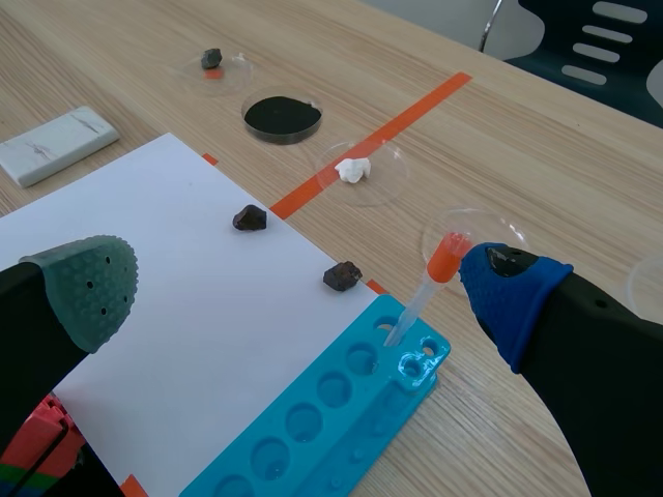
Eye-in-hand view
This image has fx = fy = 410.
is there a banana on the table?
no, there's no banana on the table.

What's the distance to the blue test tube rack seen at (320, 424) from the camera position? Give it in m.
0.243 metres

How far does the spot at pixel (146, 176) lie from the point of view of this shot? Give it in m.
0.386 metres

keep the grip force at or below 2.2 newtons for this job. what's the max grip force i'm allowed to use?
2.2 newtons

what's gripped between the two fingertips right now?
nothing, the fingers are open

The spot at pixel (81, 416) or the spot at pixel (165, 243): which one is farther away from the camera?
the spot at pixel (165, 243)

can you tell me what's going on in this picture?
an open two-fingered gripper is over a wooden table with a white sheet of paper, a blue rack, some dark rocks and a few clear round dishes holding black and white materials.

